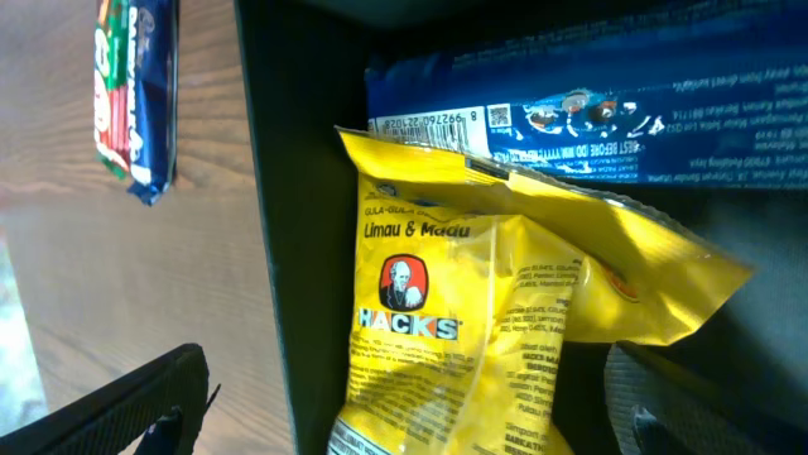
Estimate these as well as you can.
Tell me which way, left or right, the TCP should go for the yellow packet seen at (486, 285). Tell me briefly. Right!
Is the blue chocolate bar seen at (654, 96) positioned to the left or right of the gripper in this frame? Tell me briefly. Should be right.
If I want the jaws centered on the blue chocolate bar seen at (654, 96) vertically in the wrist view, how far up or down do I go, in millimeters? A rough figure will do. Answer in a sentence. That's 59 mm up, gripper frame.
